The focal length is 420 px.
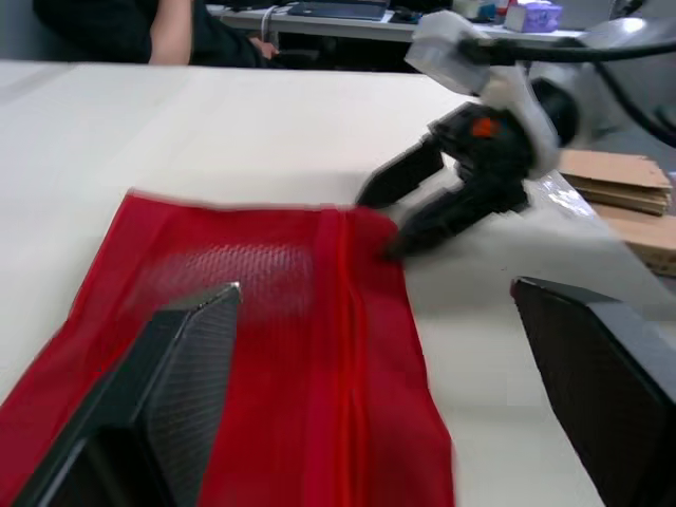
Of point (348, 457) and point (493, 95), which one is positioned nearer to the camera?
point (348, 457)

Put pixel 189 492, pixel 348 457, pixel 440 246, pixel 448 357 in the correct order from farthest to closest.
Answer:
pixel 440 246
pixel 448 357
pixel 348 457
pixel 189 492

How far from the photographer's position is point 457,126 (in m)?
0.243

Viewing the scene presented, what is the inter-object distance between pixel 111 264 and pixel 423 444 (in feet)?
0.583

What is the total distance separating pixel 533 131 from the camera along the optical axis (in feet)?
0.740

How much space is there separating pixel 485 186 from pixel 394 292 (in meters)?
0.075

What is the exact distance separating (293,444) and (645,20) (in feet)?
0.923

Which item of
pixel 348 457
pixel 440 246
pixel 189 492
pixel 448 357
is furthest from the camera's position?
pixel 440 246

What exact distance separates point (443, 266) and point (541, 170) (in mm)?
77

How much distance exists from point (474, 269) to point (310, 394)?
0.132m

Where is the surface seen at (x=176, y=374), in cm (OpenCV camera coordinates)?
(-2.6, 1.8, 6.5)

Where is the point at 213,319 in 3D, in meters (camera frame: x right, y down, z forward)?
(-0.025, 0.012, 0.081)

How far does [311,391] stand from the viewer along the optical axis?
16.5 centimetres

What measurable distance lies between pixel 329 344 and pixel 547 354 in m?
0.111

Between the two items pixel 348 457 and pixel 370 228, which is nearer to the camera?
pixel 348 457

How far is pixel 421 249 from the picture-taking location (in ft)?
0.768

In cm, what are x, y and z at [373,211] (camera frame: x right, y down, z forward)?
(2.3, -3.1, 28.8)

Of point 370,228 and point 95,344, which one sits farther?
point 370,228

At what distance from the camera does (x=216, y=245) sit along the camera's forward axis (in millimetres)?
232

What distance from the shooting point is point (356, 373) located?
0.174 m

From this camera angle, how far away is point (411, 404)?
0.167m

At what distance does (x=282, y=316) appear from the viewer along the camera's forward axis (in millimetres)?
197

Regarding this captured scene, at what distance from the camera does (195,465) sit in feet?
0.230
